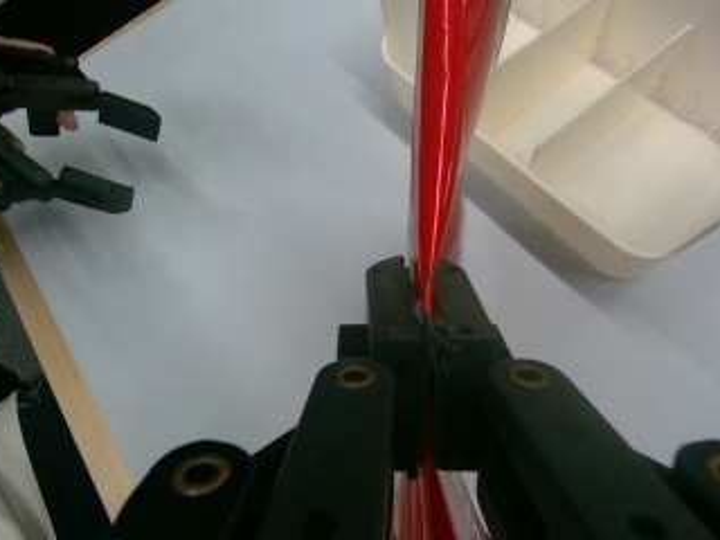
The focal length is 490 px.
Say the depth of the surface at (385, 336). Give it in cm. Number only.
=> 8.2
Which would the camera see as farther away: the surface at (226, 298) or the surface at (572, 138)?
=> surface at (226, 298)
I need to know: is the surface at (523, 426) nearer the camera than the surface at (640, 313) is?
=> Yep.
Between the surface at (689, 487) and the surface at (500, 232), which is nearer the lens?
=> surface at (689, 487)
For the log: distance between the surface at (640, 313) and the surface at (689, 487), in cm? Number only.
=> 26.1
